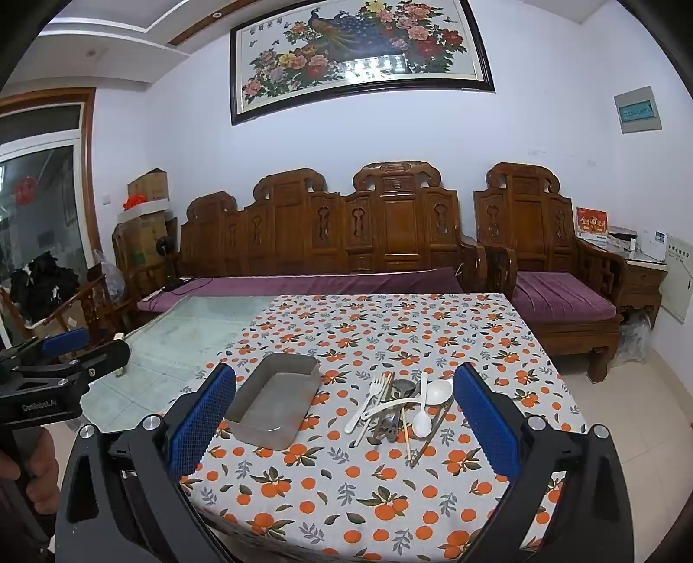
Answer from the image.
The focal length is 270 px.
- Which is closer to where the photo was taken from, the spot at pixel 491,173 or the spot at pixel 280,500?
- The spot at pixel 280,500
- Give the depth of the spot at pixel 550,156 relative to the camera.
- About 1142 mm
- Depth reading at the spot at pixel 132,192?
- About 1733 mm
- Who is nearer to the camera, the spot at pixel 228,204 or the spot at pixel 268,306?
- The spot at pixel 268,306
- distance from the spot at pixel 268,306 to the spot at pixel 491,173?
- About 1414 mm
